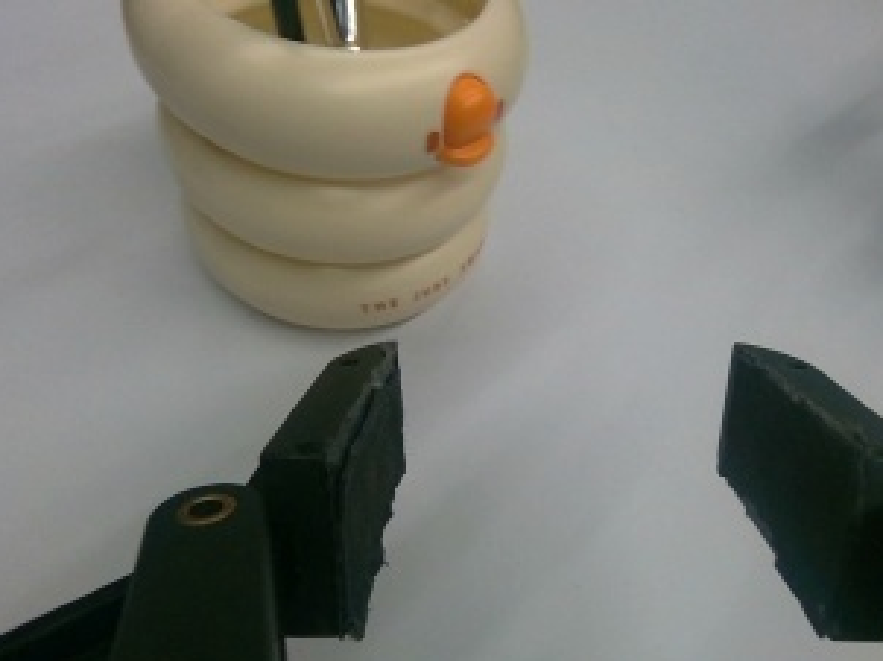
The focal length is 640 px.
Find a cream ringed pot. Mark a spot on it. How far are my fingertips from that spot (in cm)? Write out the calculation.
Where the fingertips would meet: pixel (563, 393), depth ~ 11.4 cm
Cream ringed pot: pixel (328, 112), depth ~ 14.1 cm
Ahead = object depth - fingertip depth = 14.1 - 11.4 = 2.7 cm
Right of the fingertips ~ -5.0 cm
Down from the fingertips ~ -6.0 cm
Straight-line distance = sqrt(ahead**2 + right**2 + down**2) = sqrt(2.7**2 + (-5.0)**2 + (-6.0)**2) = 8.3 cm
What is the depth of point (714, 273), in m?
0.273
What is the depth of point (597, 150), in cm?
30.1
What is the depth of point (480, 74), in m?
0.154
